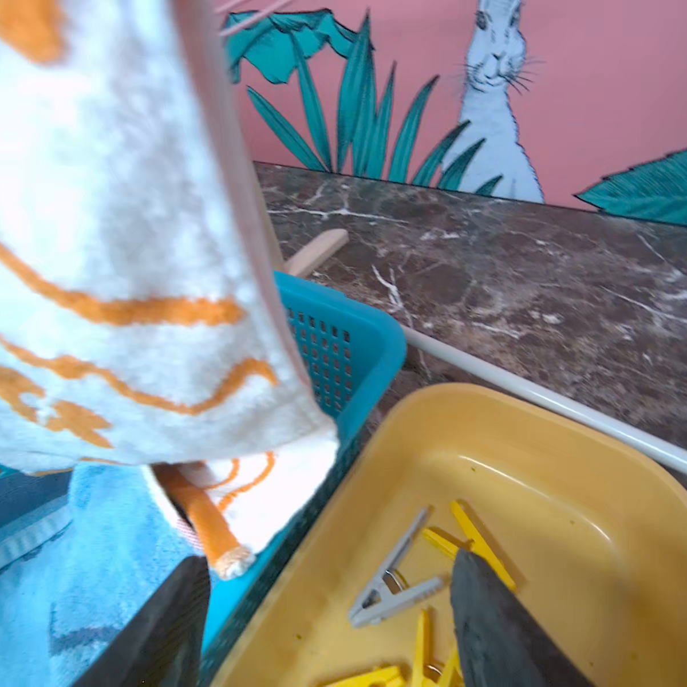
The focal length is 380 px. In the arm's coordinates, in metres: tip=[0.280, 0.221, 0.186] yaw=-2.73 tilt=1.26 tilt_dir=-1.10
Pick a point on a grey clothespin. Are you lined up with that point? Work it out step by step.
Grey clothespin: pixel (392, 573)
Going straight down, the gripper lands at: (380, 680)
Error right in the picture ≈ 0.012 m
Error up in the picture ≈ 0.049 m
Picture right, in the arm's axes = (cos(yaw), sin(yaw)) = (cos(-2.73), sin(-2.73)) = (-0.916, -0.400)
Picture up, in the arm's axes = (-sin(yaw), cos(yaw)) = (0.400, -0.916)
Move = error right · picture right + error up · picture up = 0.012 · (-0.916, -0.400) + 0.049 · (0.400, -0.916) = (0.009, -0.050) m
New position = tip + move = (0.280, 0.221) + (0.009, -0.050) = (0.289, 0.171) m
Length of the move = √(0.009² + (-0.050)²) = 0.051 m
Lined up (within 0.02 m)? 0.051 ≥ 0.02, so no
